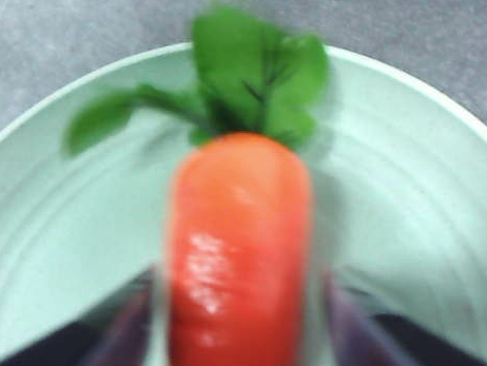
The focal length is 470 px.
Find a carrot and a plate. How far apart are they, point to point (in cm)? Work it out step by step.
Carrot: at (238, 229), depth: about 12.0 cm
Plate: at (435, 220), depth: about 14.1 cm
Difference across the image: about 5.8 cm
Depth difference = 14.1 - 12.0 = 2.1 cm
Total distance = sqrt(difference across the image^2 + depth difference^2) = sqrt(5.8^2 + 2.1^2) = 6.2 cm
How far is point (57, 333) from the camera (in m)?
0.09
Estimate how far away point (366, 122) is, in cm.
15.6
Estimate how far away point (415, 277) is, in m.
0.14
